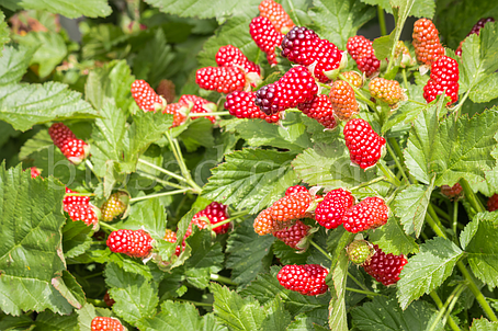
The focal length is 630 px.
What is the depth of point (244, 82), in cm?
36.6
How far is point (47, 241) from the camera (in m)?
0.36
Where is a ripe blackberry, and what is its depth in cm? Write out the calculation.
Pixel: (312, 53)
Edge pixels: (285, 35), (339, 68)
Size in the image = √((339 − 285)² + (68 − 35)²) = 63 px
Physical size ≈ 3.1 cm
Depth = focal length × physical size / size in the image = 630 × 3.1 / 63 = 31.0 cm
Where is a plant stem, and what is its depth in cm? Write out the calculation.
Pixel: (158, 195)
Edge pixels: (129, 201), (191, 189)
Size in the image = √((191 − 129)² + (201 − 189)²) = 63 px
Physical size ≈ 3.9 cm
Depth = focal length × physical size / size in the image = 630 × 3.9 / 63 = 39.0 cm
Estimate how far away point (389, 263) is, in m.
0.32
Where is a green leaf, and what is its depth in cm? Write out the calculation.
Pixel: (251, 179)
Edge pixels: (203, 192), (291, 168)
Size in the image = √((291 − 203)² + (192 − 168)²) = 91 px
Physical size ≈ 5.2 cm
Depth = focal length × physical size / size in the image = 630 × 5.2 / 91 = 36.0 cm
